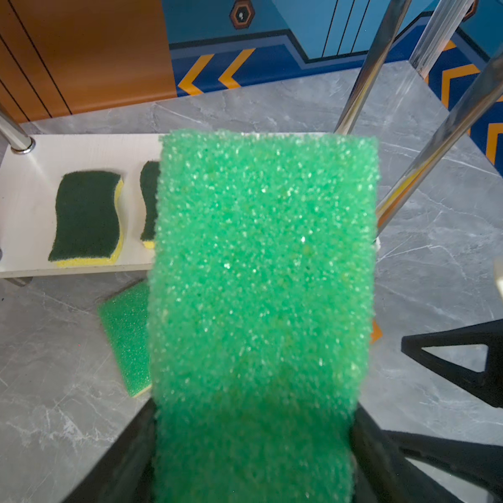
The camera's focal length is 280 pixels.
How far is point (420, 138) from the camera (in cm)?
55.6
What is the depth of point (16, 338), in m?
0.353
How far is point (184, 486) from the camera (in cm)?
7.6
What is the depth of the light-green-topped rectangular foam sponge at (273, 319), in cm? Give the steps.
True span ≈ 6.5 cm
Endpoints: (148, 315), (371, 323)
Apparent span = √((371 - 148)² + (323 - 315)²) = 223 px
Depth = focal length × true span / apparent span = 280 × 6.5 / 223 = 8.2 cm
